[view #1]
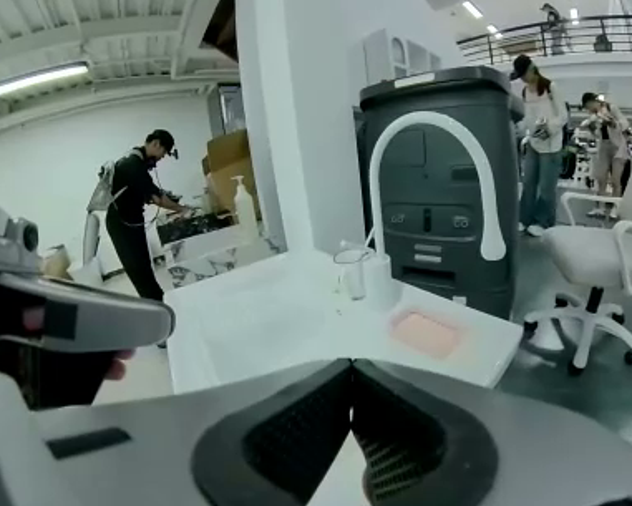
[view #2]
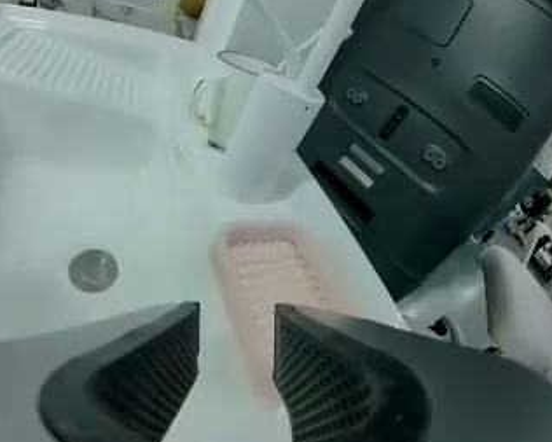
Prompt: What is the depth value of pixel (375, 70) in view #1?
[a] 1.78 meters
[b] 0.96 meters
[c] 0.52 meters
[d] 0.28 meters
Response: [a] 1.78 meters

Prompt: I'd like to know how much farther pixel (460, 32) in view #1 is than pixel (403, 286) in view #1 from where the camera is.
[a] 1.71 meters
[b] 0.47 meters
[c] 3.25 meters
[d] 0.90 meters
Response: [c] 3.25 meters

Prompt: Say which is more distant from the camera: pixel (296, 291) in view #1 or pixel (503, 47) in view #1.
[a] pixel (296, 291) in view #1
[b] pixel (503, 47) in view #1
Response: [b] pixel (503, 47) in view #1

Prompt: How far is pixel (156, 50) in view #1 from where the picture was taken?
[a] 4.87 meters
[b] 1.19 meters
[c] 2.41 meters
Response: [c] 2.41 meters

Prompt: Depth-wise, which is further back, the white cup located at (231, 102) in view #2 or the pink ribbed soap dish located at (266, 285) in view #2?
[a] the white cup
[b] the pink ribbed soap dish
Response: [a] the white cup

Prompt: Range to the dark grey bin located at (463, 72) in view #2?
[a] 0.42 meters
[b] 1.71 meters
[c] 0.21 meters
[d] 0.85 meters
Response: [a] 0.42 meters

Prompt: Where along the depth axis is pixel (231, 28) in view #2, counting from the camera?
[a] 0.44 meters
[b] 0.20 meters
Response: [a] 0.44 meters

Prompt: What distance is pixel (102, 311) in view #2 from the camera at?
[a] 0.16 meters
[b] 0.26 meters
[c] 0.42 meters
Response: [b] 0.26 meters

